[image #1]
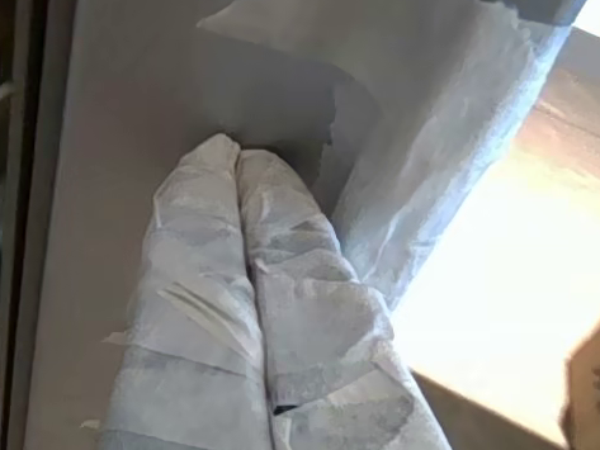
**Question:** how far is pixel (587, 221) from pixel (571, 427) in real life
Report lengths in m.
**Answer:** 0.57

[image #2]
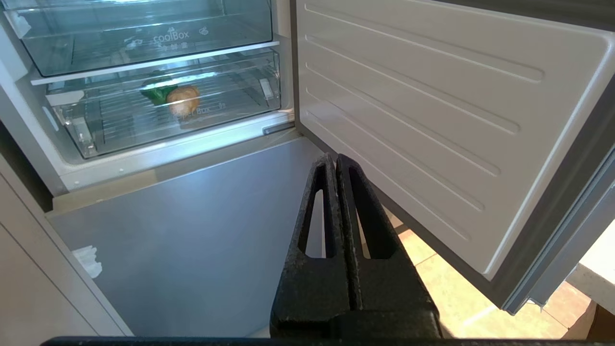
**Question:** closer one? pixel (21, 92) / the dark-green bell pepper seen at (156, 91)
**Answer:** pixel (21, 92)

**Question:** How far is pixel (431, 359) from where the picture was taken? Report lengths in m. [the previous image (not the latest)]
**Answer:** 1.57

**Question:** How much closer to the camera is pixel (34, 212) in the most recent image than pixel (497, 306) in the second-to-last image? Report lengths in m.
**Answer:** 1.06

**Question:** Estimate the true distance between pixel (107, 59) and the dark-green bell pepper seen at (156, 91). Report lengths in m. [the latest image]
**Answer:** 0.10

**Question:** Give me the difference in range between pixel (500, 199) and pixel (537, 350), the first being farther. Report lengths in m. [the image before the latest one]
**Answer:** 0.25

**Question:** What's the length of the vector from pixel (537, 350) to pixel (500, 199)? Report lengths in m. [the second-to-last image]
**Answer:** 0.39

